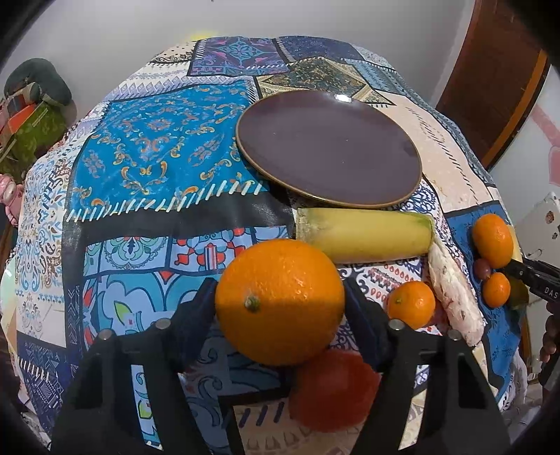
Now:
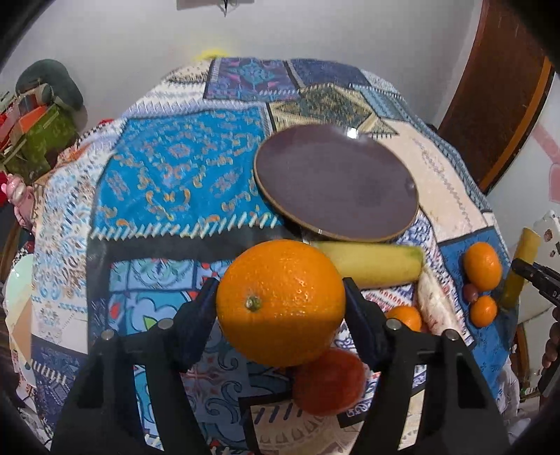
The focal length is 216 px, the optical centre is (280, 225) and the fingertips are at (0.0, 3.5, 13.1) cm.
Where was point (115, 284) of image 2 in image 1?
[88, 268]
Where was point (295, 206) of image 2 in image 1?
[283, 171]
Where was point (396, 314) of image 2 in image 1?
[405, 292]
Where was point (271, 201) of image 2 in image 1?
[254, 166]
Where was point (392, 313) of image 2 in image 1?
[400, 291]
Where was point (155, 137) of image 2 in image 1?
[135, 114]
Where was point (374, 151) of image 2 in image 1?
[369, 116]
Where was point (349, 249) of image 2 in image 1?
[346, 216]
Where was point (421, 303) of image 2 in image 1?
[434, 278]
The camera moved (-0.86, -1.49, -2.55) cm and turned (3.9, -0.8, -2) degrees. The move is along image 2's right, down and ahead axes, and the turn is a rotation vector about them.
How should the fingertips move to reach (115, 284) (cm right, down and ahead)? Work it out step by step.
Match in image 1: (88, 268)
Lens distortion: too large to triangulate
Depth by eye ≈ 14.8 cm
Right of the camera ≈ -15.1 cm
Down from the camera ≈ 5.3 cm
Offset = (right, down, depth) - fingertips = (-15.1, 5.3, 14.8) - (0.0, 3.5, 13.1) = (-15.1, 1.8, 1.7) cm
If I closed now, would that point be between the fingertips? no
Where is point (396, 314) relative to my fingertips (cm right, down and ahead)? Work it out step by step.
Match in image 1: (405, 292)
Lens distortion: too large to triangulate
Depth by eye ≈ 13.6 cm
Right of the camera ≈ 8.7 cm
Down from the camera ≈ 6.7 cm
Offset = (right, down, depth) - fingertips = (8.7, 6.7, 13.6) - (0.0, 3.5, 13.1) = (8.7, 3.2, 0.5) cm
If I closed now, would that point be between the fingertips? no
